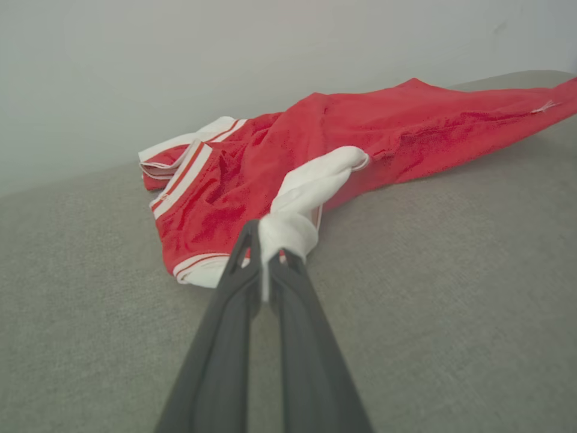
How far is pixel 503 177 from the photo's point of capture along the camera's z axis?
0.941 feet

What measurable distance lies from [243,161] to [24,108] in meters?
0.387

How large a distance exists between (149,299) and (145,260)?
37mm

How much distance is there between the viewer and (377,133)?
1.005ft

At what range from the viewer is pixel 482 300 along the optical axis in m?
0.201

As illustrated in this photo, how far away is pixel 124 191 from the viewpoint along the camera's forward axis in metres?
0.295

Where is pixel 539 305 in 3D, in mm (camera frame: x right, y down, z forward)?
(167, 59, 199)

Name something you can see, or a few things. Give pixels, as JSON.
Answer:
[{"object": "white sleeve", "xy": [308, 186]}]

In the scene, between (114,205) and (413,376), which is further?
(114,205)

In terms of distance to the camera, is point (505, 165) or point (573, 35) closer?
point (505, 165)

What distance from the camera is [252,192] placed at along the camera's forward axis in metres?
0.246

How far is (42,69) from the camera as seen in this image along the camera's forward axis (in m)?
0.384

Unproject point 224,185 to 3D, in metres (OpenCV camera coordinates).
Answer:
(-0.059, -0.029, 0.267)

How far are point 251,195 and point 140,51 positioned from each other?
0.343 metres

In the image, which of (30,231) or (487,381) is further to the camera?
(30,231)

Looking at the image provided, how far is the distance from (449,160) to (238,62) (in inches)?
14.41

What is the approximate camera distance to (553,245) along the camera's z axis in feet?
0.758

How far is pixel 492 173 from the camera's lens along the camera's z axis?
0.291 meters
